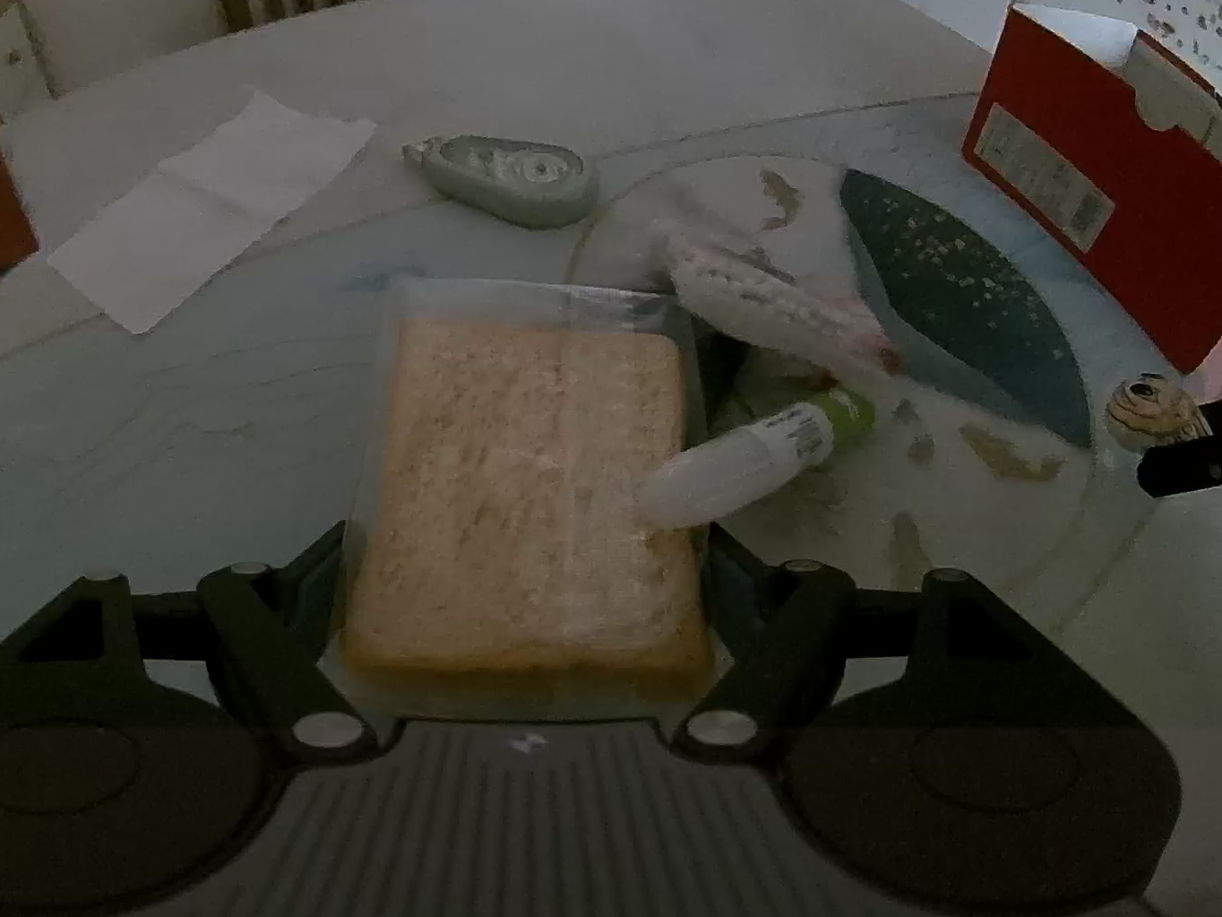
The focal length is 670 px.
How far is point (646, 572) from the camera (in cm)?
12.9
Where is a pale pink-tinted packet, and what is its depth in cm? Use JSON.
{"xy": [780, 304], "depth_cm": 17.8}
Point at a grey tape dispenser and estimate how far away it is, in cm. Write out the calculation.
Position in the image: (507, 178)
Edges: (419, 170), (598, 194)
Span in the image = sqrt((598 - 419)^2 + (194 - 170)^2) = 181 px
Actual span ≈ 8.5 cm
Distance = focal length * actual span / span in the image = 670 * 8.5 / 181 = 31.5 cm
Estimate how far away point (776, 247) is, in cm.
28.4
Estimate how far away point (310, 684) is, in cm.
6.8
